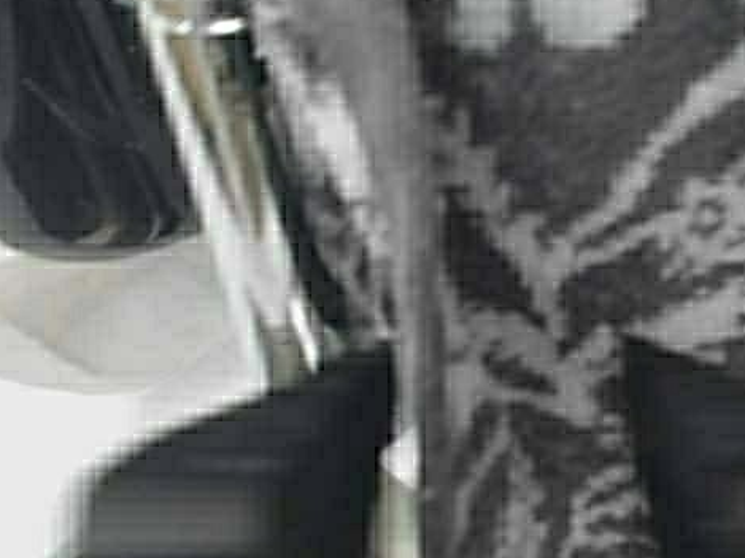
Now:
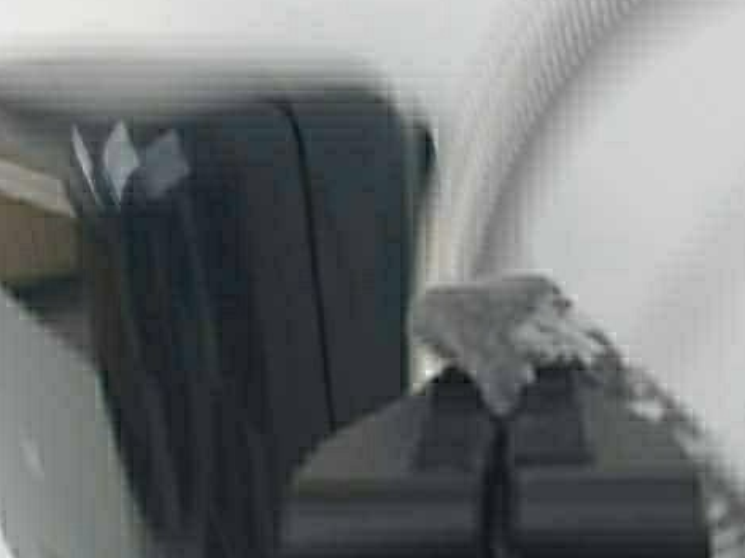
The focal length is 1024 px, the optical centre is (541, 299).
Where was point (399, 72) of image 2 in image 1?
out of view
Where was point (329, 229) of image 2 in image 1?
out of view
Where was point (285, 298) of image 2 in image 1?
out of view
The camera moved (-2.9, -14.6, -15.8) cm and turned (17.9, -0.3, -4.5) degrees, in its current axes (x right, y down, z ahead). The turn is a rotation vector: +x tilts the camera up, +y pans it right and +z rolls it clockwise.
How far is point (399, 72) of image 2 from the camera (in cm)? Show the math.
Match in image 1: out of view, so can't triangulate
Estimated depth ≈ 44.1 cm
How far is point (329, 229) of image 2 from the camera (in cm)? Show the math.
Match in image 1: out of view, so can't triangulate
Estimated depth ≈ 42.2 cm
